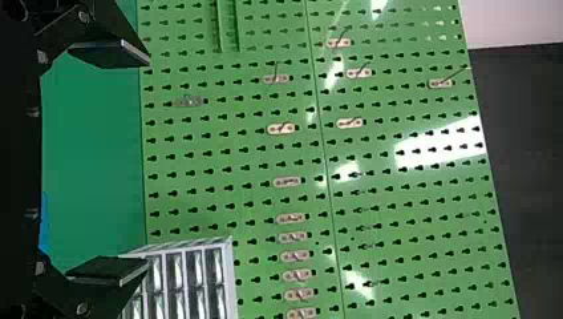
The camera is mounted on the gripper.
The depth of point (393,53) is 87.1 centimetres.
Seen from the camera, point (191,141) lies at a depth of 78.9 centimetres.
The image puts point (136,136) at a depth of 74.7 centimetres.
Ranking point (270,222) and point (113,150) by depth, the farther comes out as point (270,222).
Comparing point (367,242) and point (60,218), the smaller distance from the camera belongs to point (60,218).
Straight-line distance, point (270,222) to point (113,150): 42.2 centimetres.
